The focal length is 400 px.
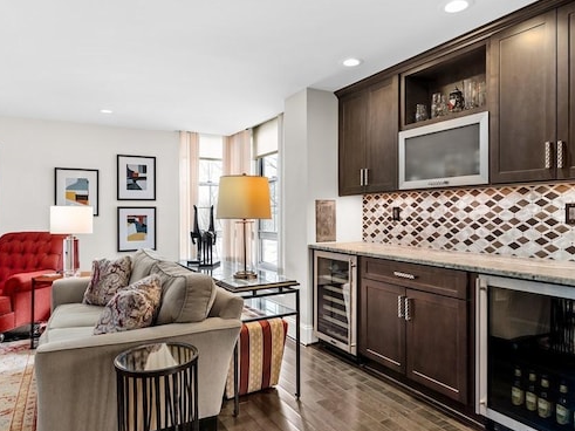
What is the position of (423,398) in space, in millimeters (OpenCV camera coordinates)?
(918, 1239, 2709)

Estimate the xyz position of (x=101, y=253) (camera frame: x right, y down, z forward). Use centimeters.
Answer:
(-255, 52, 544)

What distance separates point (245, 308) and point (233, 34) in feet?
6.38

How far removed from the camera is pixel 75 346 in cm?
179

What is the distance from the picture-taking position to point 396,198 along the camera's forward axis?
3.76m

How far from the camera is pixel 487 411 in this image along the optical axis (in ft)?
7.52

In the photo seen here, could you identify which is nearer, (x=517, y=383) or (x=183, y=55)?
(x=517, y=383)

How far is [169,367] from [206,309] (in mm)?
436

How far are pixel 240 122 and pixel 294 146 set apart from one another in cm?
153

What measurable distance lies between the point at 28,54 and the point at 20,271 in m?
2.37

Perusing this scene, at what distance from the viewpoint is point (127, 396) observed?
5.71 ft

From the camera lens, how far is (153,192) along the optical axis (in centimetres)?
575

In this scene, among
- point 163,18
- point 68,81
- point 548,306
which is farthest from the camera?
point 68,81

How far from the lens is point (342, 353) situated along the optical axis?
3.53 m

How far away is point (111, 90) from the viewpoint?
154 inches

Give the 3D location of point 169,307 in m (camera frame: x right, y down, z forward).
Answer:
(-0.63, 0.49, 2.11)

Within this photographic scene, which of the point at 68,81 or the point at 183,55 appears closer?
the point at 183,55

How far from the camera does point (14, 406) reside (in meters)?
2.58

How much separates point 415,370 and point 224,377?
1364 millimetres

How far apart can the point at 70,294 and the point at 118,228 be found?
225 cm

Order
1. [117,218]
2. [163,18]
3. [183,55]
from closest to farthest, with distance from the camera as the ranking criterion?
[163,18], [183,55], [117,218]

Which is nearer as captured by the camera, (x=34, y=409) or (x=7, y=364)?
(x=34, y=409)

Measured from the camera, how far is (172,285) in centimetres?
222
